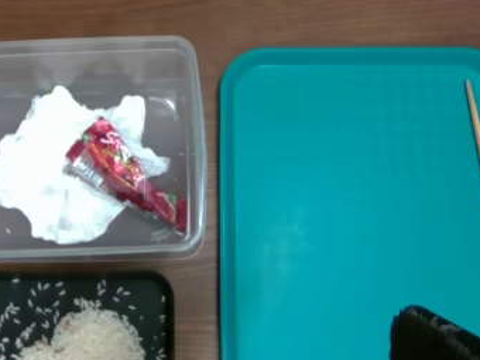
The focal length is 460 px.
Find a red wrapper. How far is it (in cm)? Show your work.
Pixel: (103, 163)
Endpoints: (81, 139), (161, 219)
Span in the image = sqrt((161 - 81)**2 + (219 - 139)**2) = 113 px
True span ~ 10.8 cm
Distance from the camera = focal length * true span / span in the image = 460 * 10.8 / 113 = 44.0 cm
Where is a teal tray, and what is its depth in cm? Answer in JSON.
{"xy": [357, 230], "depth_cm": 45.7}
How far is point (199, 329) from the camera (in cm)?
44.3
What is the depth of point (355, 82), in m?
0.49
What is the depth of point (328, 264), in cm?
45.1
